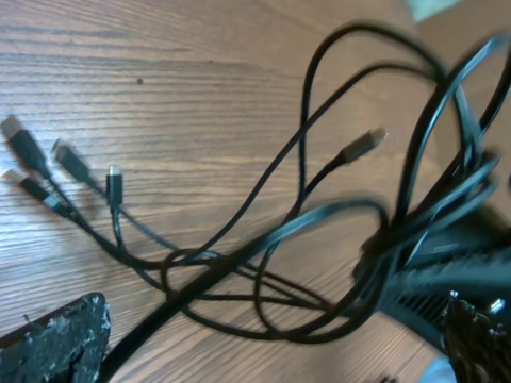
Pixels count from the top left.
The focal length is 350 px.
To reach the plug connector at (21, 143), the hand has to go left.
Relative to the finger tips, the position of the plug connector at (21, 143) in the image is higher.
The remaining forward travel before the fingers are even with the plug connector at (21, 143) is 6.7 in.
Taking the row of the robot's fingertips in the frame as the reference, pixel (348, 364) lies below it.
